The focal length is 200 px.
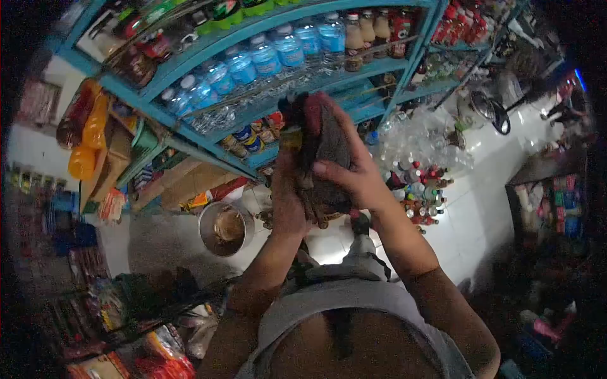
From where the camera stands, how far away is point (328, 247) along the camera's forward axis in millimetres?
1159

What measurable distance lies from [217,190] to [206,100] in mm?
902

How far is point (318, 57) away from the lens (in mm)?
414

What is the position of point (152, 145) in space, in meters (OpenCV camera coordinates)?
(-0.404, -0.126, 0.396)

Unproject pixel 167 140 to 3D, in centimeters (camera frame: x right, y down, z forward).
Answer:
(-36.9, -14.1, 42.1)

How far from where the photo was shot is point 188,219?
112.1 cm

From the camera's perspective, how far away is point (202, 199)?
113.8cm

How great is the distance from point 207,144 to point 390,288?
584 millimetres

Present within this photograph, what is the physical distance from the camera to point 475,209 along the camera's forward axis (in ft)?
3.34

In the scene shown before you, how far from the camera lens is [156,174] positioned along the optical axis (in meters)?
0.65

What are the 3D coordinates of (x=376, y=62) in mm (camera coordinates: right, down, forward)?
(228, -400, 472)

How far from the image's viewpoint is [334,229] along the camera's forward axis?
43.93 inches

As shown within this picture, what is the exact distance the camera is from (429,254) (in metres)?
0.24

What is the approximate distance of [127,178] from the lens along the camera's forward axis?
431 millimetres
